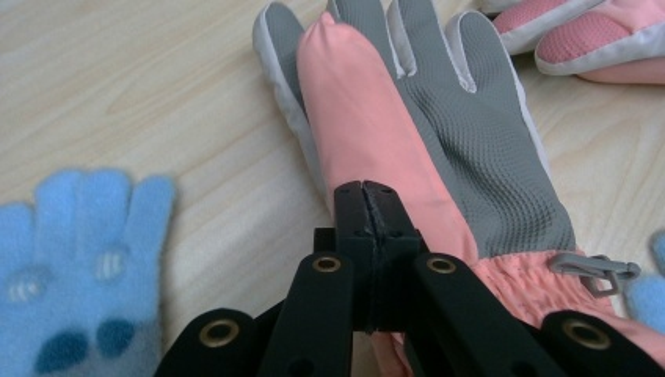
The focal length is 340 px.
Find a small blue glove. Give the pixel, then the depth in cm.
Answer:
(74,259), 12.7 cm

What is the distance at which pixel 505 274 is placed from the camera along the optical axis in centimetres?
9.1

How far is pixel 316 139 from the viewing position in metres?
0.11

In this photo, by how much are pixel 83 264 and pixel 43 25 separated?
140 millimetres

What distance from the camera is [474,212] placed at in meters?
0.11

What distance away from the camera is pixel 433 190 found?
3.65 inches

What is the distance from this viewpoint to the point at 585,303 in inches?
3.46

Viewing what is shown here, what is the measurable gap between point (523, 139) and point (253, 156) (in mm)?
114

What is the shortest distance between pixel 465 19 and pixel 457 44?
0.059ft

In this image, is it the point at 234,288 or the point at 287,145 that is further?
the point at 287,145

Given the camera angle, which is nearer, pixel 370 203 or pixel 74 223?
pixel 370 203

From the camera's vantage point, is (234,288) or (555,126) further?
(555,126)

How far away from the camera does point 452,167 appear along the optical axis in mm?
122

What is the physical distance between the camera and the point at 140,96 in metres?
0.17

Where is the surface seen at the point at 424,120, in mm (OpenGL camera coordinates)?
(35, 25, -127)

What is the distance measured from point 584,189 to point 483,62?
7.8 centimetres

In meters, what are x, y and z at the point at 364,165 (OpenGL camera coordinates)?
(0.009, 0.006, -0.094)

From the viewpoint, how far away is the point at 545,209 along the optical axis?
114 millimetres
